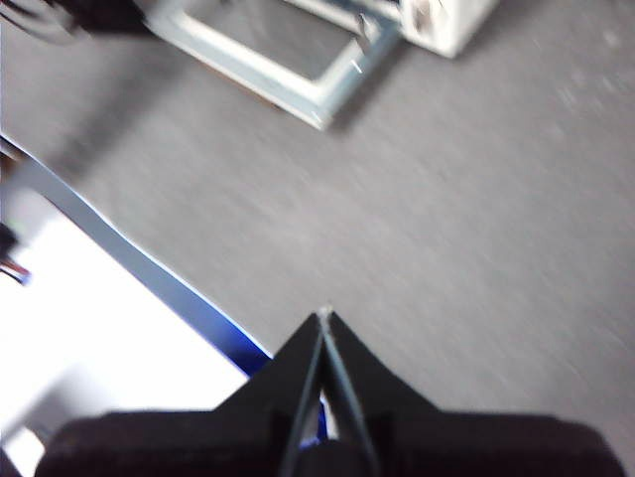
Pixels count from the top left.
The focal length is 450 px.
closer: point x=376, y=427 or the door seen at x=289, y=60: point x=376, y=427
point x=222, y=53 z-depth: 55cm
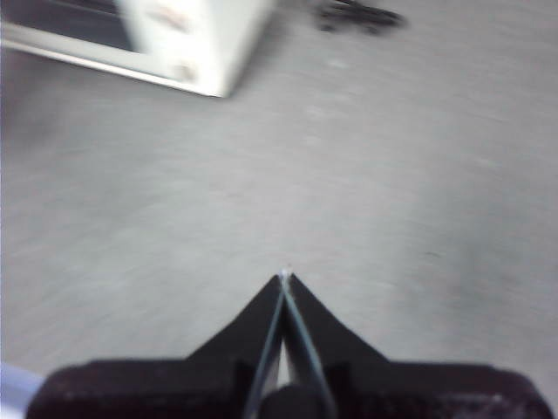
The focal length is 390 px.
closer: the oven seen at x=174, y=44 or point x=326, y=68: the oven seen at x=174, y=44
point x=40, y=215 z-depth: 48cm
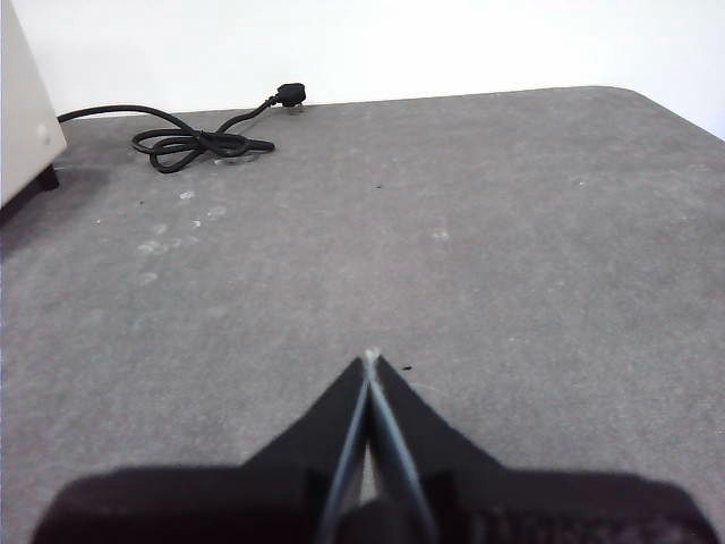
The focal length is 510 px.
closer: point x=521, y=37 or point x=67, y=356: point x=67, y=356
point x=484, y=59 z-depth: 70cm
